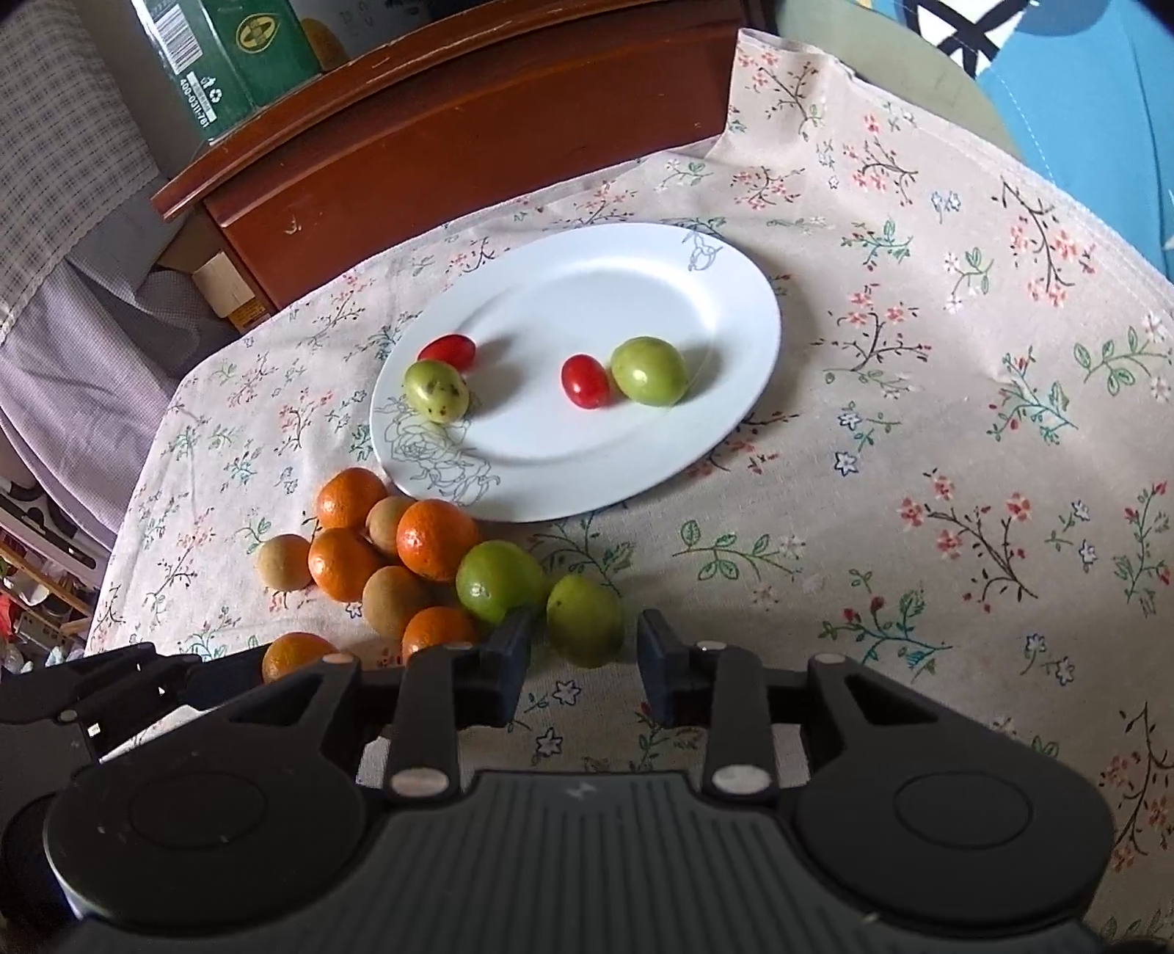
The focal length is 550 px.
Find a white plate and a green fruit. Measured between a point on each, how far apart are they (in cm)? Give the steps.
White plate: at (660, 293), depth ≈ 26.9 cm
Green fruit: at (585, 618), depth ≈ 14.3 cm
Offset in the image plane ≈ 14.3 cm
Depth offset = 26.9 - 14.3 = 12.6 cm
Straight-line distance = √(offset in the image plane² + depth offset²) = √(14.3² + 12.6²) = 19.1 cm
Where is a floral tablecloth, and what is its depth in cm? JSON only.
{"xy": [954, 439], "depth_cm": 17.6}
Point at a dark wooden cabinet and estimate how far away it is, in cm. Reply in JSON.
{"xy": [469, 124], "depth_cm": 31.5}
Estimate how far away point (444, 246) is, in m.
0.363
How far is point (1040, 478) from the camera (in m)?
0.155
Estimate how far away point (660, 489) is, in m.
0.203
